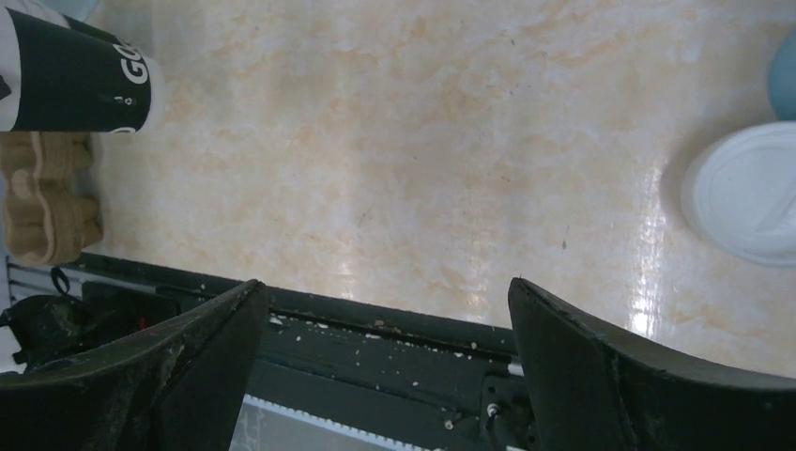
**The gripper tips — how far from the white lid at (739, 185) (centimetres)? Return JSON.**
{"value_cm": 26.8}

